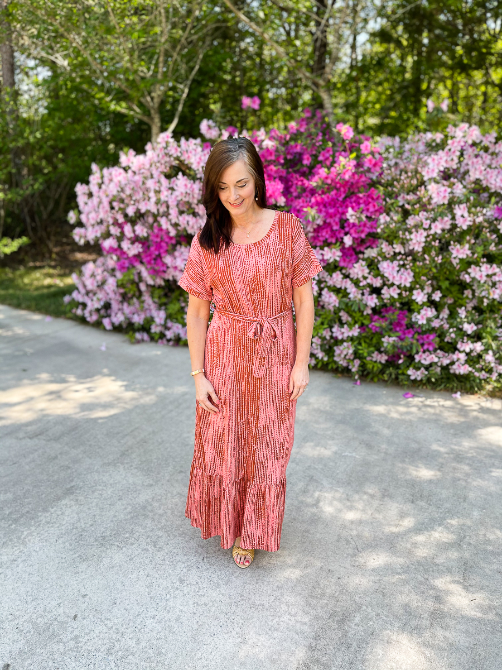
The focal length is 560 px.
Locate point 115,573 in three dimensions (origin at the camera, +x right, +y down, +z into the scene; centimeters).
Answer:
(-56, 99, 230)

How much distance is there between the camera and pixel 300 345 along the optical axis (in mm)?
2193

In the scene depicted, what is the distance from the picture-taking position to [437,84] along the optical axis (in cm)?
971

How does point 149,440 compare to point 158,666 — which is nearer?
point 158,666

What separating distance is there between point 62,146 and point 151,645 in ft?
25.0

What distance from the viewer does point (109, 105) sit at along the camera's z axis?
259 inches

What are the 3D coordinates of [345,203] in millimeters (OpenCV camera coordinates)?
(735, -1021, 4332)

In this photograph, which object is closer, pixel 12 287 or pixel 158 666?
pixel 158 666

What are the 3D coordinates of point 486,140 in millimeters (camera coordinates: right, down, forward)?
(1822, -1506, 4316)

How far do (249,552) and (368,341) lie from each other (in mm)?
2340

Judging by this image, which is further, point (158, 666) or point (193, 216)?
point (193, 216)

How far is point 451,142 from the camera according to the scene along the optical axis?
4285mm

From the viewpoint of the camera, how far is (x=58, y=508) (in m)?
2.75

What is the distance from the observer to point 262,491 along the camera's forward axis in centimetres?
228

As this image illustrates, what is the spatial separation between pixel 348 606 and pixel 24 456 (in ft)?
6.72

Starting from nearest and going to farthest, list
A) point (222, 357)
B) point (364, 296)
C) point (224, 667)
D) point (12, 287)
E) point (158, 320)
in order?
point (224, 667)
point (222, 357)
point (364, 296)
point (158, 320)
point (12, 287)

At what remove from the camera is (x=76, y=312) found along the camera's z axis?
20.0 feet

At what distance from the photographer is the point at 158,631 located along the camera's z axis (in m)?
2.02

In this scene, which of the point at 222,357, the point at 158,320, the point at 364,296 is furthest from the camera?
the point at 158,320

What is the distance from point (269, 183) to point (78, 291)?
270cm

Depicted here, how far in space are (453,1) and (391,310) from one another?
4584mm

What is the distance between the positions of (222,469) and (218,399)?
30 cm

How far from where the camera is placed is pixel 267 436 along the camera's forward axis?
225 centimetres
